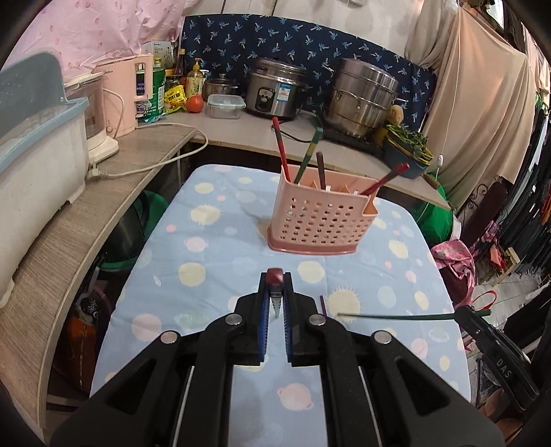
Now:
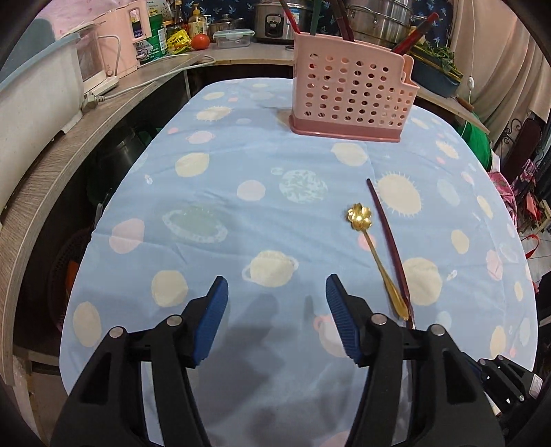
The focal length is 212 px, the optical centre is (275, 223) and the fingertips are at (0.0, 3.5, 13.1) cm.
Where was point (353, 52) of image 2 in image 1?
[325, 197]
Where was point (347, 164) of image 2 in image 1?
[308, 281]
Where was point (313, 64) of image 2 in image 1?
[292, 205]
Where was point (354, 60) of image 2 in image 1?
[325, 203]
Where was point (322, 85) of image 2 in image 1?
[297, 220]
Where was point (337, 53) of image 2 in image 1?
[312, 198]
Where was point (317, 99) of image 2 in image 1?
[291, 229]
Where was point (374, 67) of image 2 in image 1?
[341, 207]
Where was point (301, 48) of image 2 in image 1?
[285, 192]
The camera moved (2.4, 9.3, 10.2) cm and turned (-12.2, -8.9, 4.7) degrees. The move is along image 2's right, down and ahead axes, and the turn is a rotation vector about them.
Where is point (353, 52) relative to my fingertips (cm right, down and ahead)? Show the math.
In image 1: (325, 197)
Lens distortion: too large to triangulate
Estimated depth ≈ 17.5 cm
Right of the camera ≈ 9.0 cm
Down from the camera ≈ -20.0 cm
From the fingertips = (right, down, depth) - fingertips = (9.0, -20.0, 17.5) - (0.0, 3.5, 13.1) = (9.0, -23.5, 4.4) cm
Between the fingers? no
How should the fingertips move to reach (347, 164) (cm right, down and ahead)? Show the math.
In image 1: (308, 281)
Lens distortion: too large to triangulate
Estimated depth ≈ 24.6 cm
Right of the camera ≈ 9.0 cm
Down from the camera ≈ -7.3 cm
From the fingertips = (right, down, depth) - fingertips = (9.0, -7.3, 24.6) - (0.0, 3.5, 13.1) = (9.0, -10.8, 11.5) cm
Between the fingers? no
